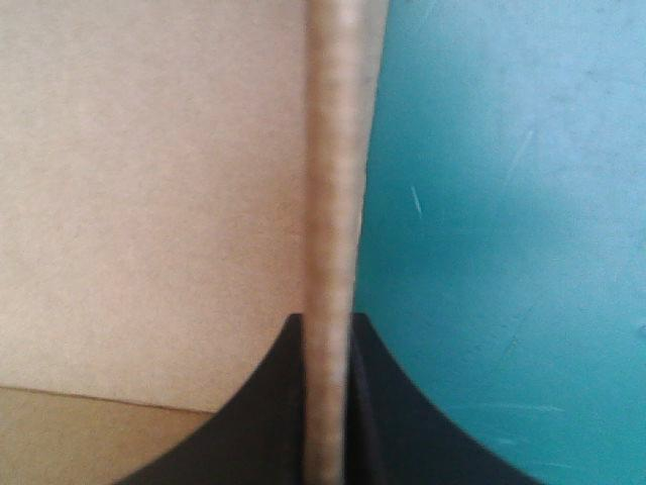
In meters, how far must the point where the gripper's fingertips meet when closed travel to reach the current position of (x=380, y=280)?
0.040

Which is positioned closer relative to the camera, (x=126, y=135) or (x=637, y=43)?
(x=637, y=43)

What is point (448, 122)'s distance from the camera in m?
0.139

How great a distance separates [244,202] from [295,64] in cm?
4.4

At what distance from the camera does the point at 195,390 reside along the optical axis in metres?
0.178

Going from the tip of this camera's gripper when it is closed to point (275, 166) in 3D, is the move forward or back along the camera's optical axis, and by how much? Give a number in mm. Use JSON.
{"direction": "forward", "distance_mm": 27}

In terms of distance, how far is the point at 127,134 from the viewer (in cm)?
15.6

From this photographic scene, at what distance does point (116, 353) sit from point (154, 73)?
100mm

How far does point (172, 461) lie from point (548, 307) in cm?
12.1

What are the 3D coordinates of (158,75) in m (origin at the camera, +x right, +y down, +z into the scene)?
(-0.048, -0.043, 0.148)

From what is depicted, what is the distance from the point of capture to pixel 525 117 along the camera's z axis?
13.5 cm

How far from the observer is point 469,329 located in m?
0.155

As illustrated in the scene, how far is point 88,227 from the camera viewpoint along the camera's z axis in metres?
0.168

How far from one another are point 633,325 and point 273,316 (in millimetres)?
107

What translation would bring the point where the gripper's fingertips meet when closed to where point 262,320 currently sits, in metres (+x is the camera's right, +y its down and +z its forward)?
(-0.021, 0.001, 0.043)

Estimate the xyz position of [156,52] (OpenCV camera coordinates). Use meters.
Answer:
(-0.048, -0.049, 0.147)

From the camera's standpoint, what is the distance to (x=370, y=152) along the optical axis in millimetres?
145

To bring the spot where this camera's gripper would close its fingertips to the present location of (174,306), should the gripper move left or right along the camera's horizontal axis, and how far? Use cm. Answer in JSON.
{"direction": "left", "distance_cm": 5.2}

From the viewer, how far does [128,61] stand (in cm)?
14.9

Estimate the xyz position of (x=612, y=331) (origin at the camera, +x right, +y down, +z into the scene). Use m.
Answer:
(0.084, 0.033, 0.146)

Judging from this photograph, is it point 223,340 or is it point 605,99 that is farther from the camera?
point 223,340

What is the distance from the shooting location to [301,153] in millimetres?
147

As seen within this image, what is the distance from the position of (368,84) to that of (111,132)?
0.267ft

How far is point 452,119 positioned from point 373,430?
0.303 ft

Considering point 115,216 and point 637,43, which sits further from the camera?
point 115,216
